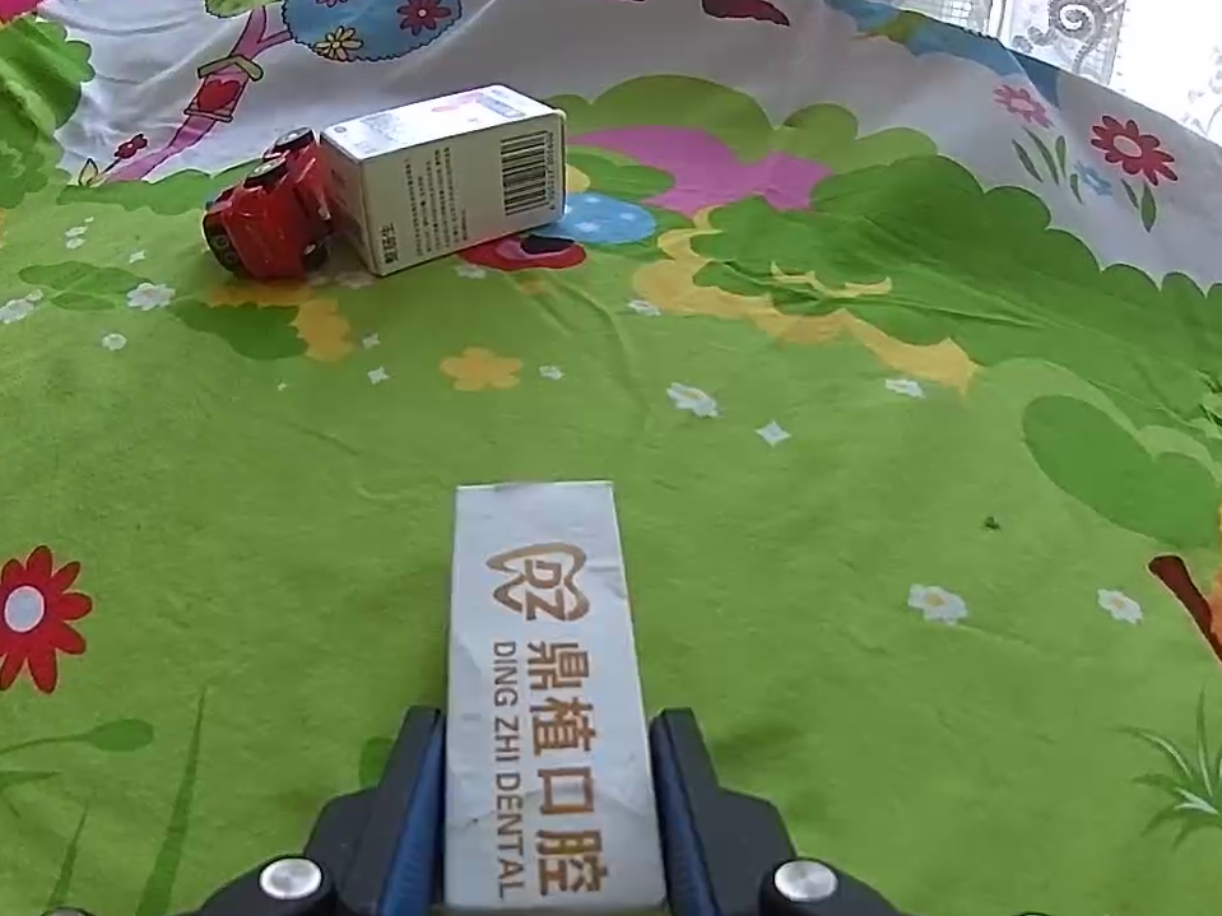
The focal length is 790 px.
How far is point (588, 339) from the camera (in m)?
0.202
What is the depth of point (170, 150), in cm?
31.6
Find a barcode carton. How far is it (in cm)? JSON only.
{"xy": [452, 178], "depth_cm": 21.5}
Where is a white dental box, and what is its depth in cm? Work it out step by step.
Pixel: (554, 694)
Edges: (445, 711), (644, 702)
Span in pixels = sqrt((644 - 445)^2 + (711 - 702)^2) = 199 px
Actual span ≈ 2.9 cm
Distance from the camera = focal length * actual span / span in pixels = 790 * 2.9 / 199 = 11.5 cm
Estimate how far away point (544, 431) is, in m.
0.179
